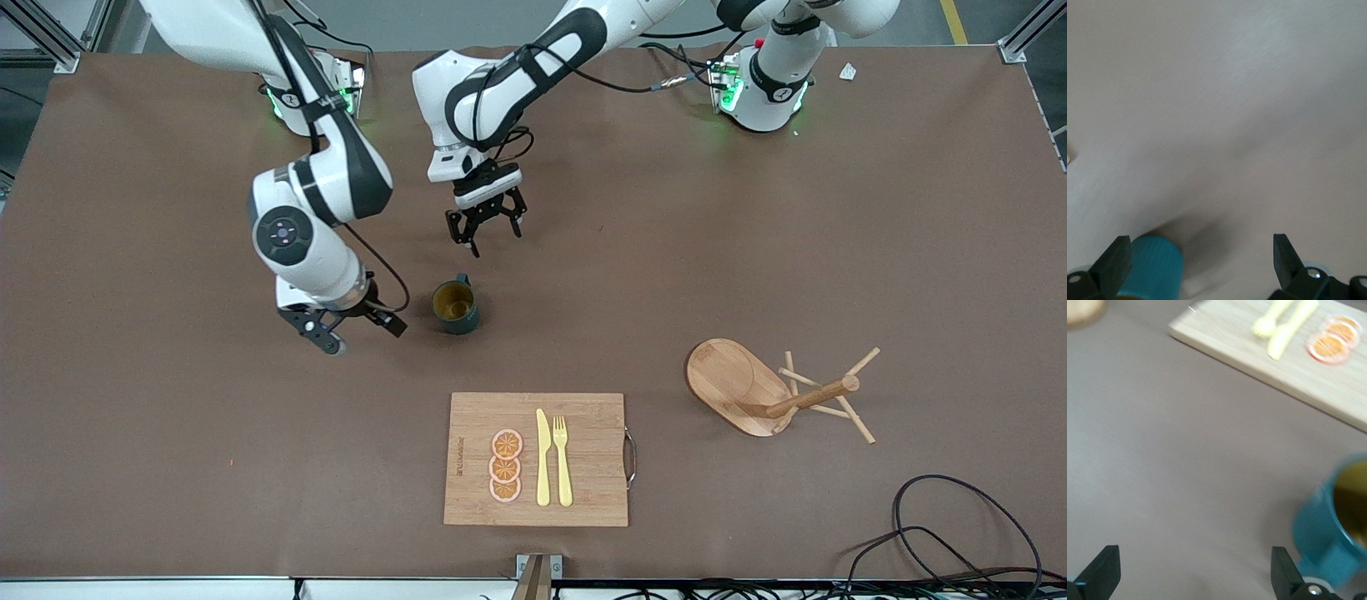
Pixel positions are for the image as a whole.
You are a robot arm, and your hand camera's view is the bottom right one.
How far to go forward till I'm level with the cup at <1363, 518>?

9.2 cm.

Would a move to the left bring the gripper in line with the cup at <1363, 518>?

No.

